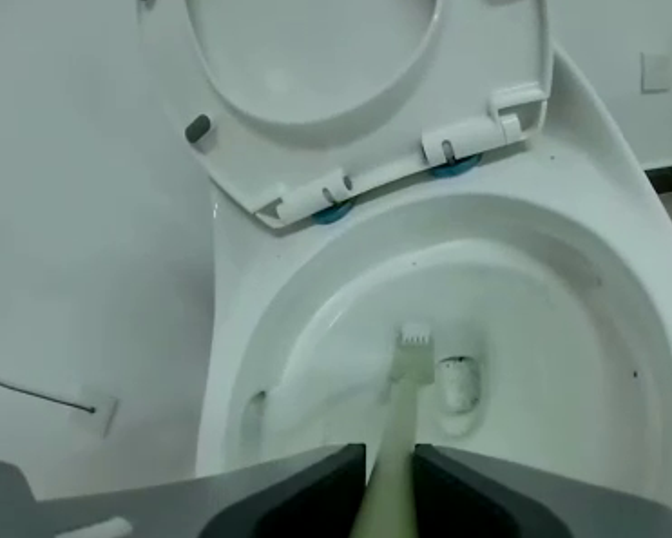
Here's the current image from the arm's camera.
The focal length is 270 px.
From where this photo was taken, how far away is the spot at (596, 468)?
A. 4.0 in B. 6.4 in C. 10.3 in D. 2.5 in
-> A
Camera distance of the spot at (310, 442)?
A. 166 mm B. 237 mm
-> B
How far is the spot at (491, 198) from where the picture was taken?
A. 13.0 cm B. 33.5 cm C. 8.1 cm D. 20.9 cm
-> D
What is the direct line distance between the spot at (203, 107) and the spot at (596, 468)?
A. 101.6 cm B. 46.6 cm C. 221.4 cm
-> B
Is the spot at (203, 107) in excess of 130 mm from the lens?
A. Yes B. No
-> A
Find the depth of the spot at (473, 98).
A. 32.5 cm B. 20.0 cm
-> B
